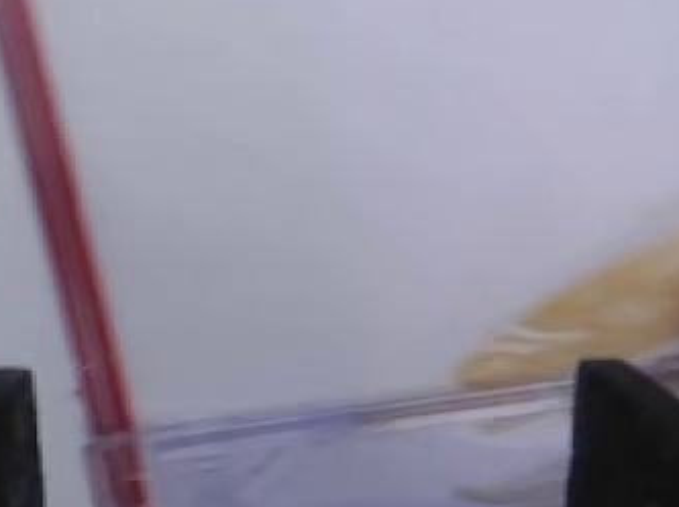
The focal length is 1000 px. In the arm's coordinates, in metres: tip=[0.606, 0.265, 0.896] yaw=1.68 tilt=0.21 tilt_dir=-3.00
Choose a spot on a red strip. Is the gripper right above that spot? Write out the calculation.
Red strip: pixel (96, 353)
Spot straight below the gripper: (303, 241)
Offset right in the picture ≈ -0.051 m
Offset up in the picture ≈ -0.028 m
Picture right, in the arm's axes = (cos(yaw), sin(yaw)) = (cos(1.68), sin(1.68)) = (-0.109, 0.994)
Picture up, in the arm's axes = (-sin(yaw), cos(yaw)) = (-0.994, -0.109)
Move = offset right · picture right + offset up · picture up = -0.051 · (-0.109, 0.994) + (-0.028) · (-0.994, -0.109) = (0.033, -0.048) m
Goal = tip + move = (0.606, 0.265) + (0.033, -0.048) = (0.639, 0.217) m
Distance to move = √(0.033² + (-0.048)²) = 0.058 m
Lined up (within 0.02 m)? 0.058 ≥ 0.02, so no
